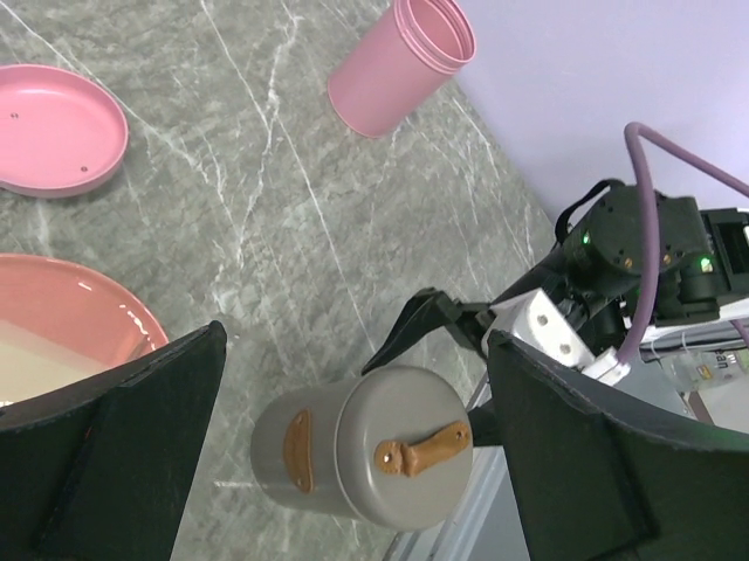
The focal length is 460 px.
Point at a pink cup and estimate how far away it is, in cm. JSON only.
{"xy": [419, 43], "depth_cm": 47.3}
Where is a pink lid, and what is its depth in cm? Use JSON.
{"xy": [63, 127], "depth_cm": 36.9}
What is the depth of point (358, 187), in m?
0.56
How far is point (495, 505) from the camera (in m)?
0.55
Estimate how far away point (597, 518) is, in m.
0.08
